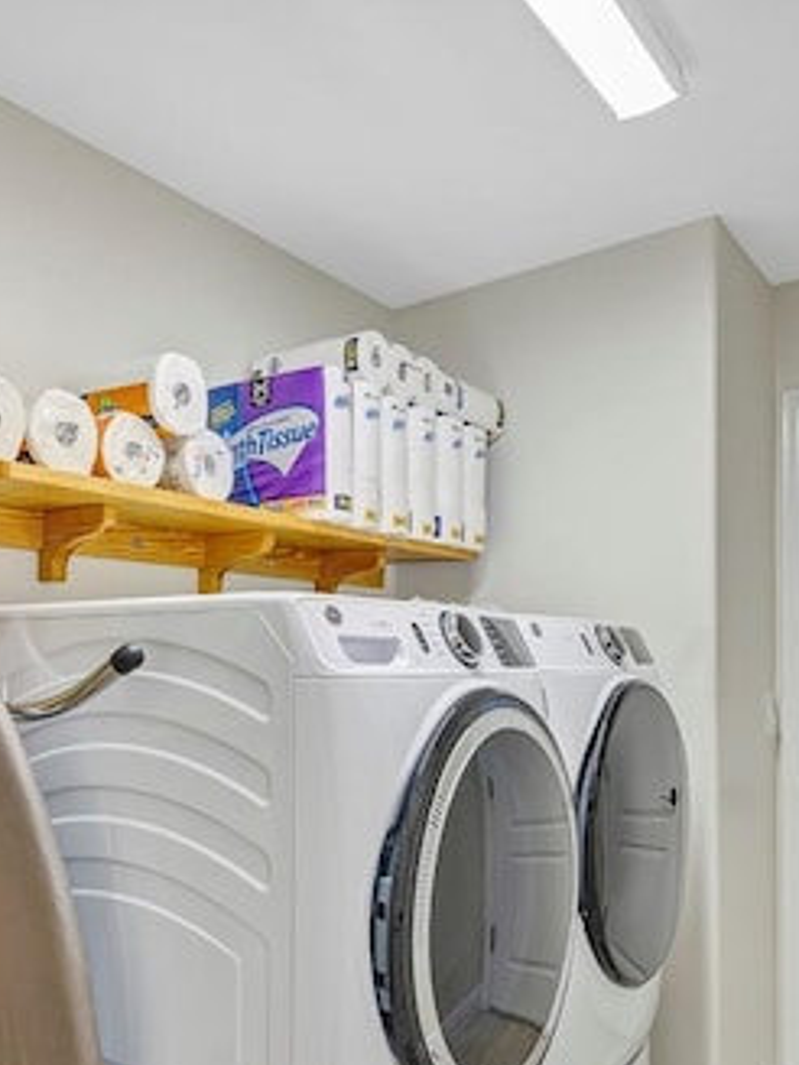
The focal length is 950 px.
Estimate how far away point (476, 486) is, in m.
2.636
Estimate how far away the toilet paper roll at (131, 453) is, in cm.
183.1
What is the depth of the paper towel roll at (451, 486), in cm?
251.4
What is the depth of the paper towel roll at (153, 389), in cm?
190.1
